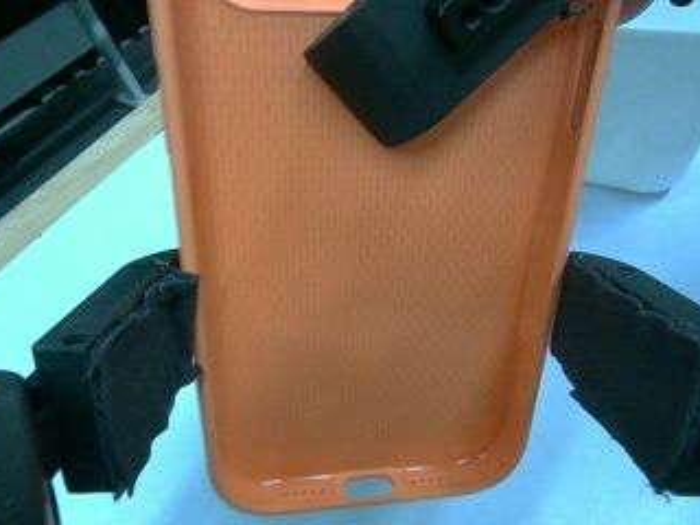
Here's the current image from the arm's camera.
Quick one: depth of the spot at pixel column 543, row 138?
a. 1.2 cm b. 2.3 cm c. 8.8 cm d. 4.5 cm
c.
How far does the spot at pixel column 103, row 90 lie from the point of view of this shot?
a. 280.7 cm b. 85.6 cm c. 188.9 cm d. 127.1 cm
c.
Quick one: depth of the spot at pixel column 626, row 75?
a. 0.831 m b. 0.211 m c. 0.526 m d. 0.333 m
b.
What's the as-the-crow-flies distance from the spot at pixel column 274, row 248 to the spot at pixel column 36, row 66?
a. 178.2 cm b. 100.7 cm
a.
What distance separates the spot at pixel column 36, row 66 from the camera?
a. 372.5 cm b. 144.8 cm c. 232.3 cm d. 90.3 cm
b.
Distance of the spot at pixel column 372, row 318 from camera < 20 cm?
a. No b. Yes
b.
